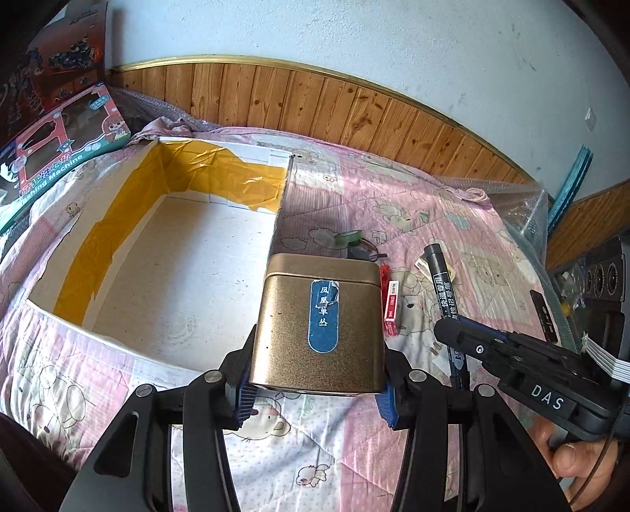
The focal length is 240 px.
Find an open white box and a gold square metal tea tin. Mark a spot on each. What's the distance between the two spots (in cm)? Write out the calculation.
Open white box: at (158, 252), depth ≈ 29.8 cm
Gold square metal tea tin: at (319, 323), depth ≈ 8.0 cm
Offset across the image ≈ 23.2 cm
Depth offset = 29.8 − 8.0 = 21.8 cm
Total distance = √(offset across the image² + depth offset²) = √(23.2² + 21.8²) = 31.8 cm
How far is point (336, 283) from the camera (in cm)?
8.8
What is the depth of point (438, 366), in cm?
29.5
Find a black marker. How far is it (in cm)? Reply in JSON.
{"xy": [447, 292], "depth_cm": 15.5}
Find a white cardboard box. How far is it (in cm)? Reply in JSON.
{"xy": [177, 252], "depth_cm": 30.8}
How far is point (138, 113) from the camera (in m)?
0.464
